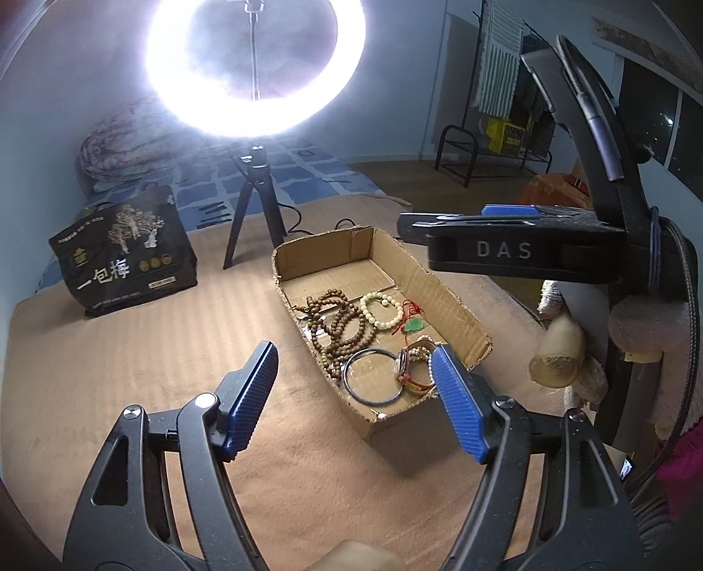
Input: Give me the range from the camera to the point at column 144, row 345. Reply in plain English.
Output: It's roughly 281 mm from the lens.
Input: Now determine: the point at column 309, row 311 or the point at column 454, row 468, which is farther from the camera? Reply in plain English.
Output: The point at column 309, row 311 is the farther one.
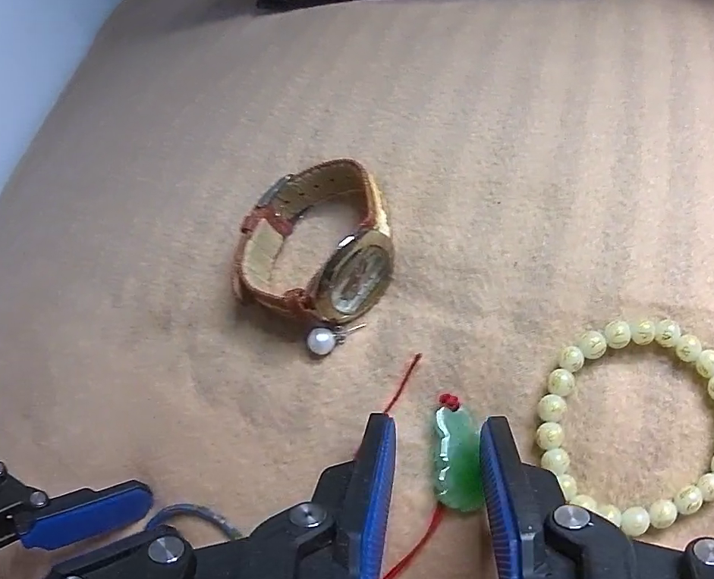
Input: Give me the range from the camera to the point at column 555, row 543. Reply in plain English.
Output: It's roughly 69 mm from the lens.
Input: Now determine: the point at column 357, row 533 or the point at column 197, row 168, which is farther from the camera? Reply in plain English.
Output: The point at column 197, row 168 is the farther one.
